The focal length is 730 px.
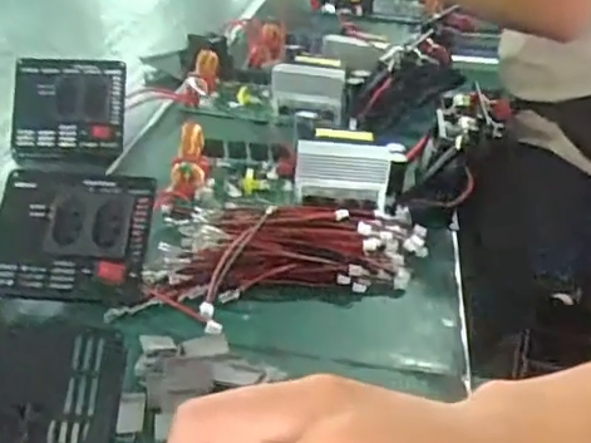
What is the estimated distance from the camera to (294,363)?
0.413 m

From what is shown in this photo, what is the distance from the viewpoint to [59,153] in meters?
0.639

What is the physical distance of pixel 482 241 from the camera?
3.697ft

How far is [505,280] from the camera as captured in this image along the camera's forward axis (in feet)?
3.818

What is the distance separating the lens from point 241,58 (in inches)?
33.95

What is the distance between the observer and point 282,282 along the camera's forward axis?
47.1 centimetres

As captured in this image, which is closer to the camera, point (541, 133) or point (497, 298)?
point (541, 133)

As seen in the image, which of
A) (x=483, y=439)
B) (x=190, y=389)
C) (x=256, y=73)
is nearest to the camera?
(x=483, y=439)

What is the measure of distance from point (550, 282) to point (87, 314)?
35.45 inches

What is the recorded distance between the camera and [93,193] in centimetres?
46.6

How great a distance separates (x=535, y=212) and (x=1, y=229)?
828mm

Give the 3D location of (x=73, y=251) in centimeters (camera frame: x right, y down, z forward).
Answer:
(-13.7, 1.9, 45.0)

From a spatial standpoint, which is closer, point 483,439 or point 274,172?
point 483,439

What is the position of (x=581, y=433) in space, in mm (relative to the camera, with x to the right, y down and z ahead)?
(113, 84, 292)

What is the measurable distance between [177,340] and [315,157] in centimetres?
18.6

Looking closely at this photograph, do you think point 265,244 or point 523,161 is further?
point 523,161

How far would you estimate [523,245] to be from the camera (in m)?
1.120

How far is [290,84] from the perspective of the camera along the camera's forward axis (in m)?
0.700

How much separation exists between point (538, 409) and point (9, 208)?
1.112 feet

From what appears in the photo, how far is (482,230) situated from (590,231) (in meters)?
0.161

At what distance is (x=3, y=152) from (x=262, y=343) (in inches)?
13.88

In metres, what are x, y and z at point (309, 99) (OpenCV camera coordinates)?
(0.013, -0.117, 0.708)

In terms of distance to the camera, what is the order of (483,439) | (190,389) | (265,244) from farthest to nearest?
(265,244) → (190,389) → (483,439)
